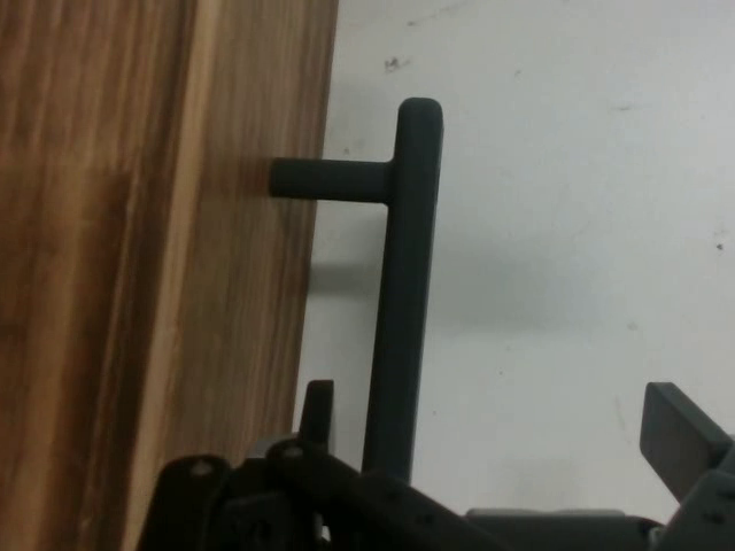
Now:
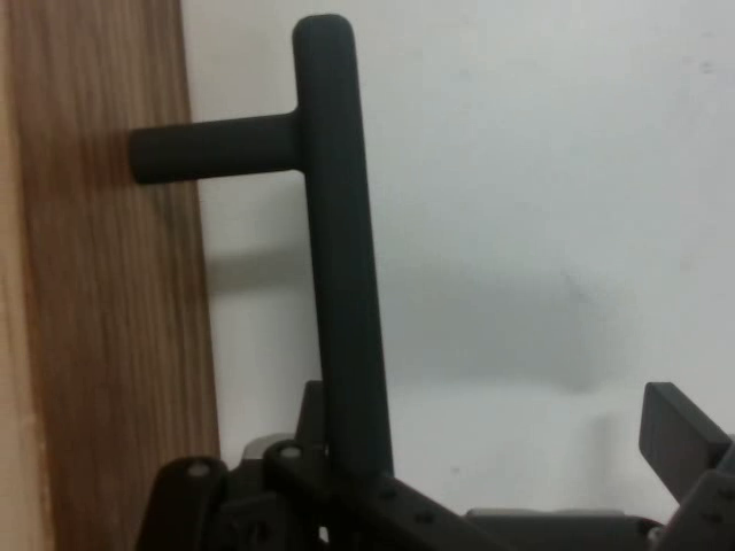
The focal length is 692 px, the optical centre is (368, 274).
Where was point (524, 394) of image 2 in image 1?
out of view
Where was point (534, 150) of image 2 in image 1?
out of view
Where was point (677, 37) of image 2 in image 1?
out of view
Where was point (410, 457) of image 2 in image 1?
out of view
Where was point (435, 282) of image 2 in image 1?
out of view
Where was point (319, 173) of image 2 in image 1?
moved
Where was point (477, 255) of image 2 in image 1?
out of view
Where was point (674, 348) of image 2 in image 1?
out of view
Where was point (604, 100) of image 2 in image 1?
out of view
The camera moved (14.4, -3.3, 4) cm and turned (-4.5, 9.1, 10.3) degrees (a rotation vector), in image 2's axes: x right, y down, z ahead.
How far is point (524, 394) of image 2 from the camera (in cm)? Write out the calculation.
In image 1: out of view, so can't triangulate
Depth ≈ 23.3 cm
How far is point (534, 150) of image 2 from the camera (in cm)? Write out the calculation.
In image 1: out of view, so can't triangulate
Depth ≈ 23.4 cm
